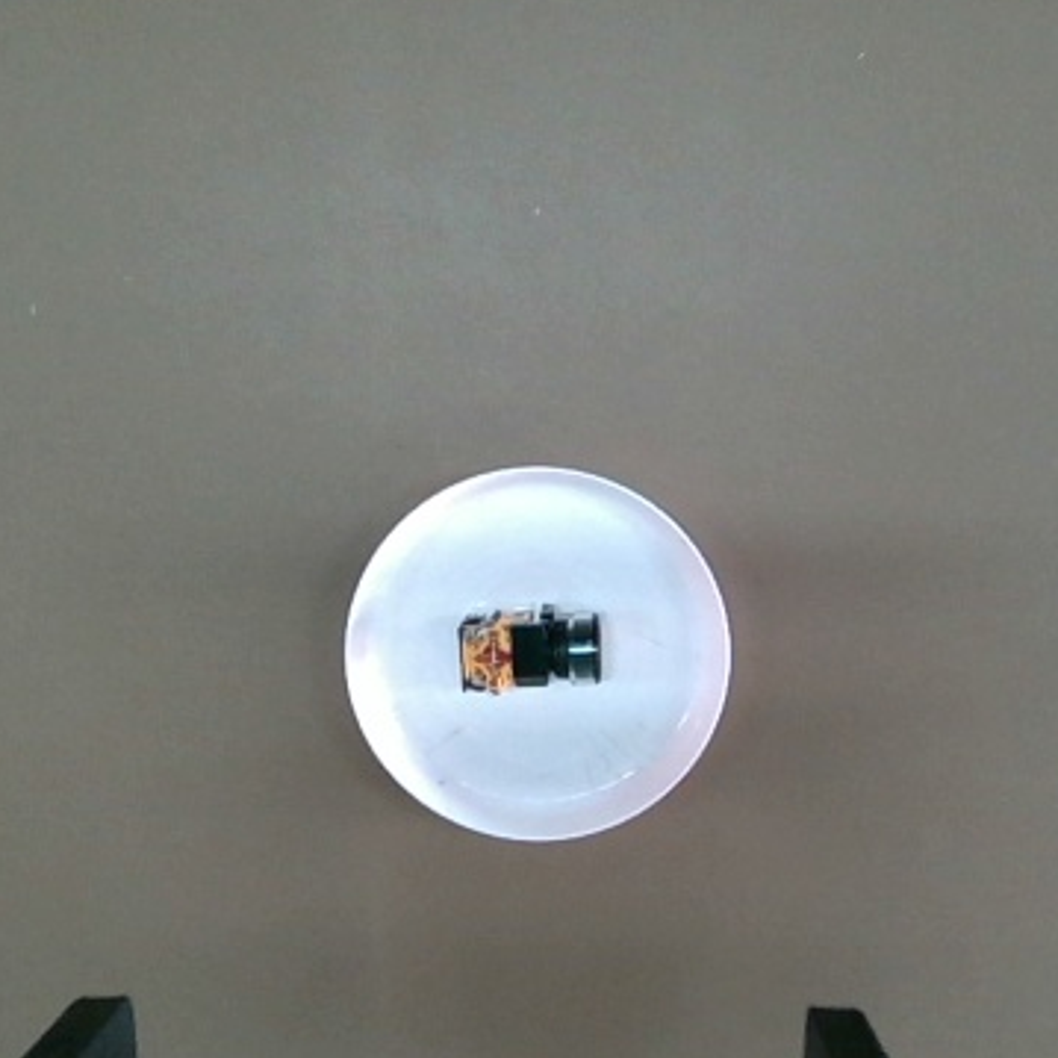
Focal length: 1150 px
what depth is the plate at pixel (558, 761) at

Depth: 22.4 inches.

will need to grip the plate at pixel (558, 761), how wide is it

I'd put it at 7.2 inches.

